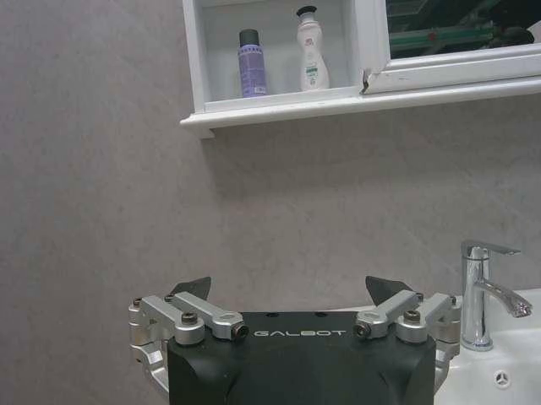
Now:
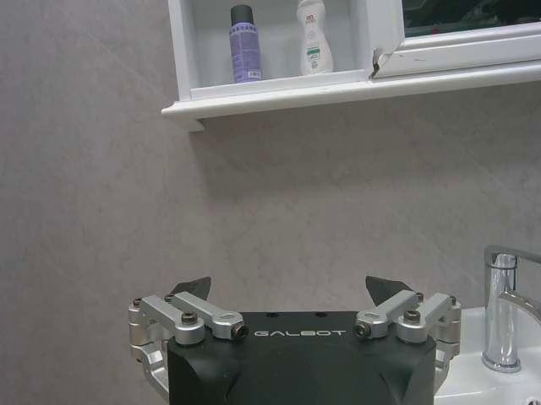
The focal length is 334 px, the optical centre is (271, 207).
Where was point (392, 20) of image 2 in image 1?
[380, 45]
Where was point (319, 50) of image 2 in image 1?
[316, 69]
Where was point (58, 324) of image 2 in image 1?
[81, 312]
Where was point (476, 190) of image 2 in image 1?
[456, 191]
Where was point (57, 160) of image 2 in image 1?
[82, 164]
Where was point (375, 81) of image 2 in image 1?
[365, 96]
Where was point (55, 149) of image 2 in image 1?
[80, 154]
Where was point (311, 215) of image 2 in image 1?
[310, 214]
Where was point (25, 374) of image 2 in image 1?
[51, 357]
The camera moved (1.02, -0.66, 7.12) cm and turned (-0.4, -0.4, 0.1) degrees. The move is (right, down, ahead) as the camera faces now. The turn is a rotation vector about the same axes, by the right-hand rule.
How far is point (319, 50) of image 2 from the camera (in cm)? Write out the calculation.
Same point in image 1: (316, 69)
Lens distortion: small
Without the rotation = (316, 69) rotated by (0.4, 0.4, -0.1) degrees = (318, 66)
Shift in y = 66 - 50 = 16 px
Pixels from centre = 66 - 207 = -141 px
Depth = (focal length * move down - pixels from centre * move ahead) / shift = (334 * (-0.66) - (-141) * 7.12) / 16 = (-220.44 - (-1003.92)) / 16 = 783.48 / 16 = 49.0 cm
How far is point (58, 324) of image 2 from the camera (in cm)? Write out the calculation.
Same point in image 1: (81, 312)
Lens distortion: small
Without the rotation = (81, 312) rotated by (0.4, 0.4, -0.1) degrees = (85, 309)
Shift in x = 85 - 58 = 27 px
Pixels from centre = 85 - 271 = -186 px
Depth = (focal length * move right - pixels from centre * move ahead) / shift = (334 * 1.02 - (-186) * 7.12) / 27 = (340.68 - (-1324.32)) / 27 = 1665 / 27 = 61.7 cm
